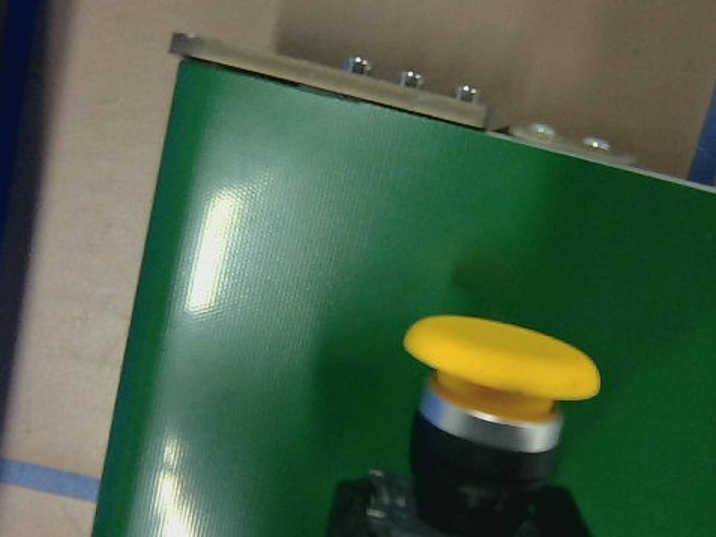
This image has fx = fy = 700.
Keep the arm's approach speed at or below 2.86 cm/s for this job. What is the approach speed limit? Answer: 2.86 cm/s
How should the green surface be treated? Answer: Avoid dragging sharp or rough items across it, so it doesn't get scratched.
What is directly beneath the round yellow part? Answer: A silver ring on a black body
What's the depth of the spot at column 563, row 273 in this frame in meters? Roughly is fine. Answer: 0.18 m
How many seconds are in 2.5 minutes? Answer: There are 150 seconds in 2.5 minutes.
Give me the depth of the yellow-capped button at column 503, row 363. I need it in meters. Roughly is fine. Answer: 0.14 m
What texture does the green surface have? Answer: It has a fine, grid-like texture with a slight shine.
